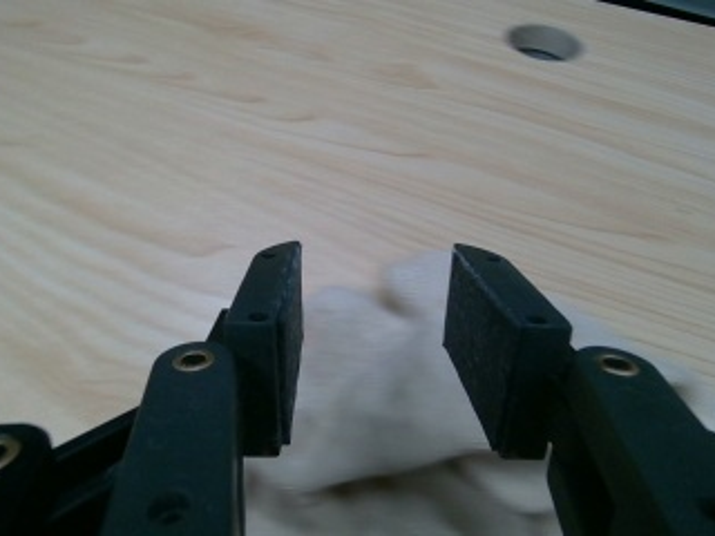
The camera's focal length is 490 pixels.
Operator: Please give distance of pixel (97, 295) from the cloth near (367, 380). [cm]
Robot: Estimated: 10.8 centimetres.
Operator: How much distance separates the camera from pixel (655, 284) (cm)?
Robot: It's roughly 20.5 centimetres from the lens.
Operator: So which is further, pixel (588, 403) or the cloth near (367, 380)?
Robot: It's the cloth near (367, 380).
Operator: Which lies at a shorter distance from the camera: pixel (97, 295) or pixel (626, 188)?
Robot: Pixel (97, 295) sits closer.
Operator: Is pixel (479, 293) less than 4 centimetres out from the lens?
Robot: No.
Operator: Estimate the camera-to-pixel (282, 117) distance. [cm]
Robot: Maybe 25.8 centimetres.
